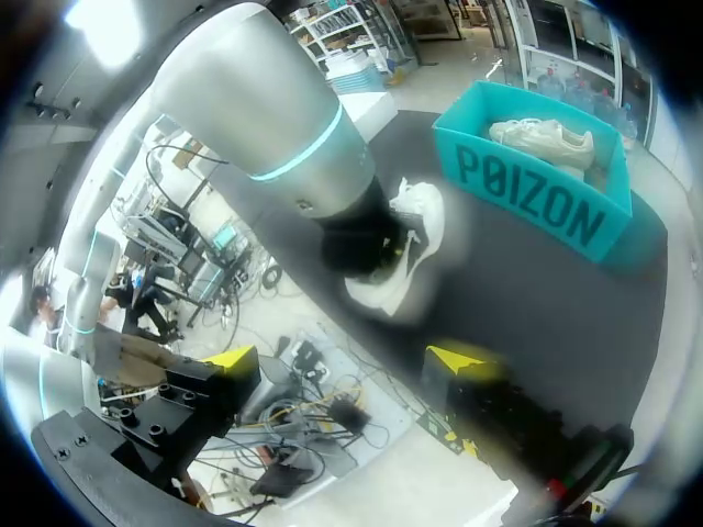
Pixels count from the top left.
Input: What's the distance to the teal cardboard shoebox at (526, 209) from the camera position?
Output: Approximately 0.331 metres.
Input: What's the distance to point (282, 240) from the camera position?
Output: Approximately 0.665 metres.
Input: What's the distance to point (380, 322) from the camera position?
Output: Approximately 0.423 metres.
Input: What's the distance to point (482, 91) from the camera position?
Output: Approximately 0.393 metres.
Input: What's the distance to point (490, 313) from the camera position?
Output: Approximately 0.332 metres.
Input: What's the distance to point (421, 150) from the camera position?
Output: Approximately 0.565 metres.
